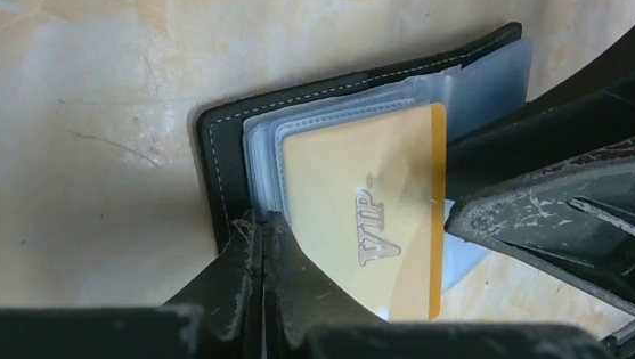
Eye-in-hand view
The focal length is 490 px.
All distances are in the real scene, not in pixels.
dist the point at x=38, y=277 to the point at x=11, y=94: 4.5 cm
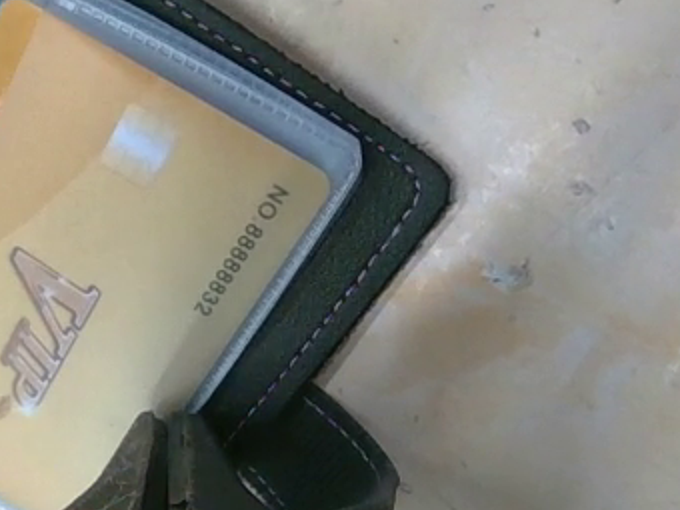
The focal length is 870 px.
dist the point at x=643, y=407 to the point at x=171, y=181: 7.6 cm
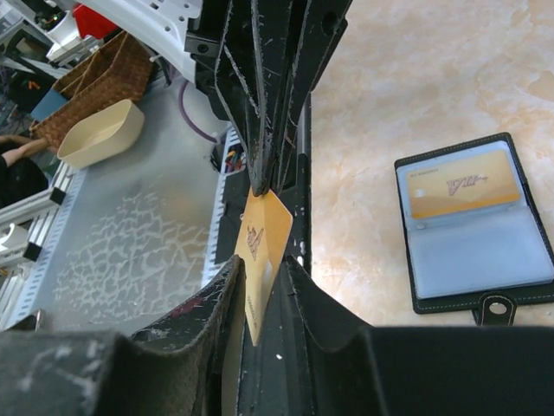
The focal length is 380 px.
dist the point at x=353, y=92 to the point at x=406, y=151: 13.1 cm
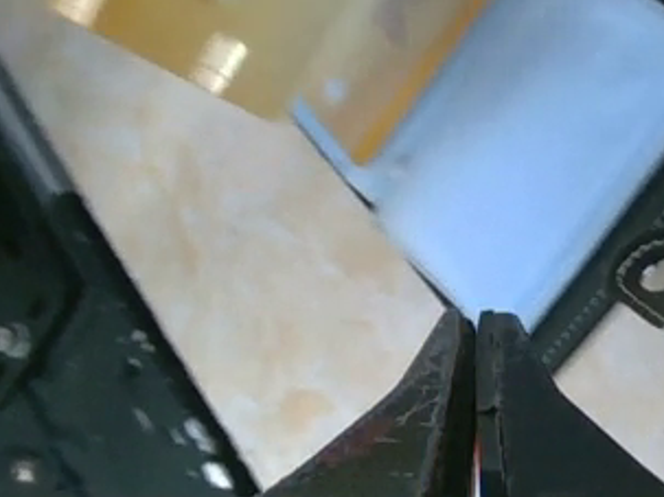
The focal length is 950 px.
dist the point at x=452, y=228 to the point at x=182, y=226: 12.6 cm
